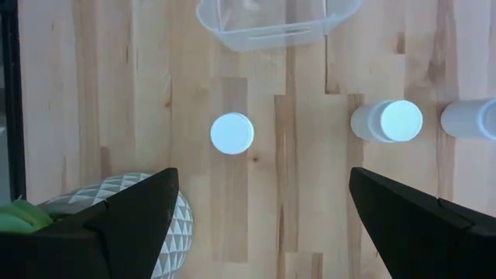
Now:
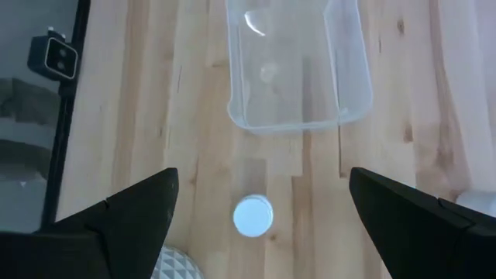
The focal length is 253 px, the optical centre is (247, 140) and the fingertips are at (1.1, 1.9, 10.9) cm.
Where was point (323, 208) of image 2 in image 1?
[308, 127]
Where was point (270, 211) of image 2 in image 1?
[251, 130]
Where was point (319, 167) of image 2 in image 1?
[303, 84]
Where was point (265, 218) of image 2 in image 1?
[246, 134]
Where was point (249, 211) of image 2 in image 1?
[228, 126]
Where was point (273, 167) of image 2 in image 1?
[255, 86]
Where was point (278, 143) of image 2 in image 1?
[259, 60]
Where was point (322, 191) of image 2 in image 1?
[306, 109]
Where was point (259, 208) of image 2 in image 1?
[239, 123]
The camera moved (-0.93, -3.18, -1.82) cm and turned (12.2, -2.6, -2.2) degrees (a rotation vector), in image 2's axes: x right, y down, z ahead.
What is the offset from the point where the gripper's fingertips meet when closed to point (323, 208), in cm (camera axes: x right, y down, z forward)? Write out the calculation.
Match in image 1: (308, 127)
Lens distortion: small
Corrected for the turn = (308, 127) rotated by (-12.2, 2.6, 2.2) degrees = (321, 184)
Shift in y = 184 − 208 = -24 px
Pixels from centre = 184 − 140 = 44 px
Depth = (focal length × move down − pixels from centre × move ahead) ÷ shift = (253 × (-3.18) − 44 × (-1.82)) ÷ (-24) = (-804.54 − (-80.08)) ÷ (-24) = -724.46 ÷ (-24) = 30.2 cm
Right of the camera ≈ 9.2 cm
Down from the camera ≈ 8.3 cm
From the fingertips = (right, down, depth) − fingertips = (9.2, 8.3, 30.2) − (1.1, 1.9, 10.9) = (8.1, 6.4, 19.3) cm
Would closing now pinch that exact spot? no
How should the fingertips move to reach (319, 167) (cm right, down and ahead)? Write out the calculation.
Match in image 1: (303, 84)
Lens distortion: small
Corrected for the turn = (303, 84) rotated by (-12.2, 2.6, 2.2) degrees = (315, 141)
Shift in y = 141 − 167 = -26 px
Pixels from centre = 141 − 140 = 1 px
Depth = (focal length × move down − pixels from centre × move ahead) ÷ shift = (253 × (-3.18) − 1 × (-1.82)) ÷ (-26) = (-804.54 − (-1.82)) ÷ (-26) = -802.72 ÷ (-26) = 30.9 cm
Right of the camera = (x − centre x) × depth ÷ focal length = (319 − 247) × 30.9 ÷ 253 = 8.8 cm
Down from the camera = (y − centre y) × depth ÷ focal length = (167 − 140) × 30.9 ÷ 253 = 3.3 cm
From the fingertips = (right, down, depth) − fingertips = (8.8, 3.3, 30.9) − (1.1, 1.9, 10.9) = (7.7, 1.4, 20.0) cm
Would closing now pinch that exact spot? no
